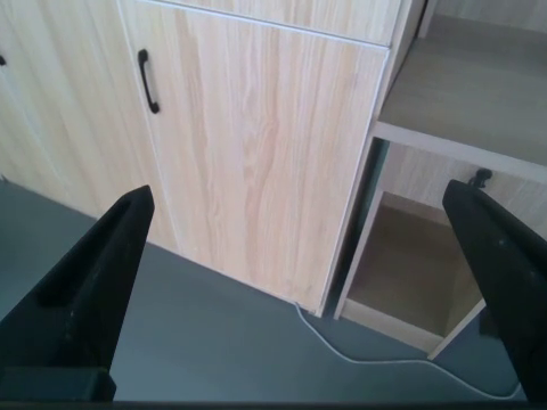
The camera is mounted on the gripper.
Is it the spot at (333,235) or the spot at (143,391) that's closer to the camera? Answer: spot at (333,235)
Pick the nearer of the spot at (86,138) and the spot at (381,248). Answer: spot at (86,138)
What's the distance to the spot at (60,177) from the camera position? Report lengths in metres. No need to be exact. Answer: 1.07
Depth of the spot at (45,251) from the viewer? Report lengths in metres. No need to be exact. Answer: 1.14
